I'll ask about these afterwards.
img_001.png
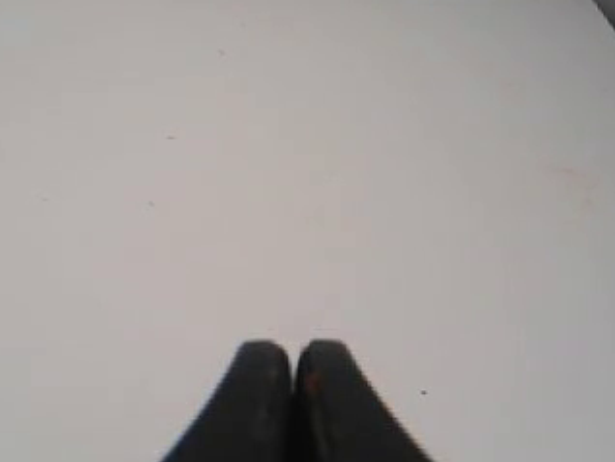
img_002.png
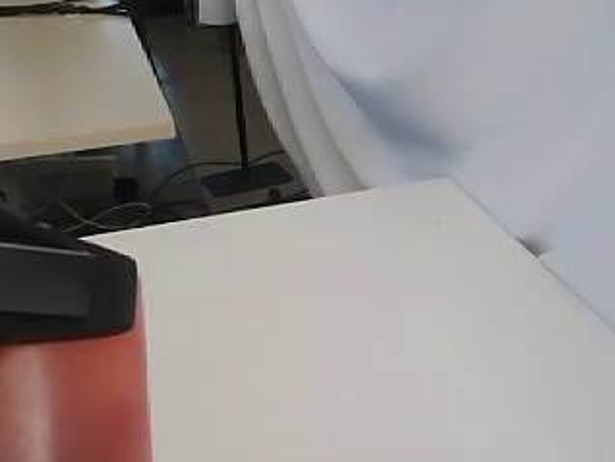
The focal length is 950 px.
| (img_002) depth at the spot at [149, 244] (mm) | 922 |
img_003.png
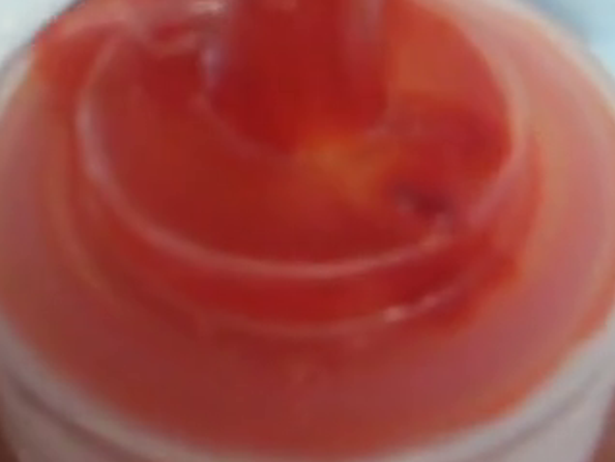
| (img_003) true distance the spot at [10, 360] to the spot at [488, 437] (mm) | 39 |
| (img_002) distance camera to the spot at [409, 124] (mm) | 1099 |
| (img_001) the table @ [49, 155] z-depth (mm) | 486 |
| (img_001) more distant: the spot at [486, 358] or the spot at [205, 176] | spot at [205, 176] |
